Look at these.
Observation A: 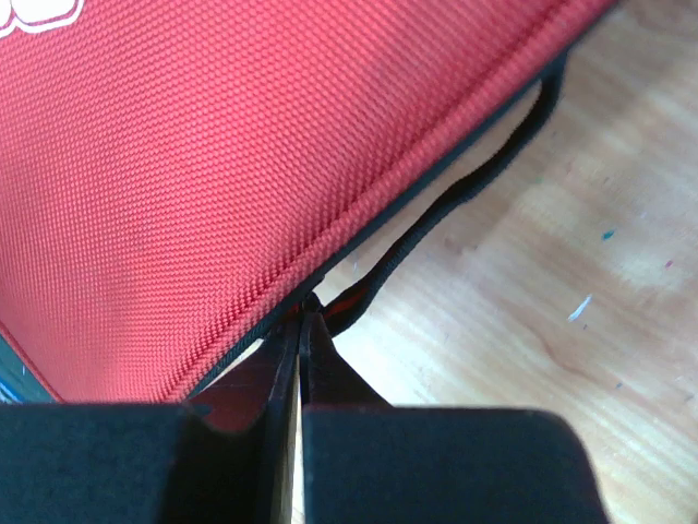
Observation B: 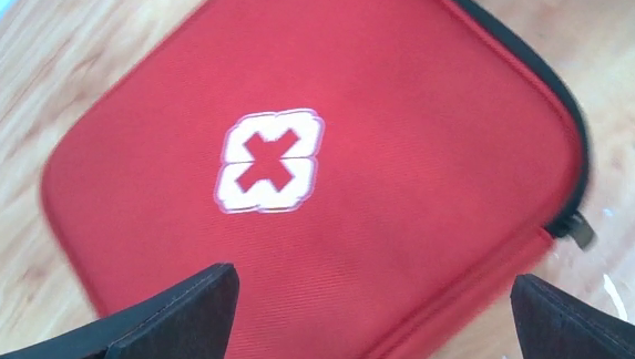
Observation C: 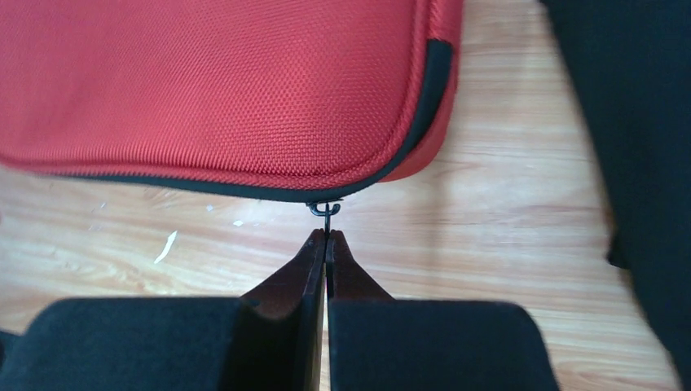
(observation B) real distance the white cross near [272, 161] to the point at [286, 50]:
0.062 m
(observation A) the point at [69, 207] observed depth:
0.131 m
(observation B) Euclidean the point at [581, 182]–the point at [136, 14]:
0.408 m
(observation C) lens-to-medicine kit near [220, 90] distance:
0.104 m
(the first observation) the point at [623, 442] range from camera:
0.186 m
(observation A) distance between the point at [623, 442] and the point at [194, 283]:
0.172 m
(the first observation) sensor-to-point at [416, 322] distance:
0.203 m
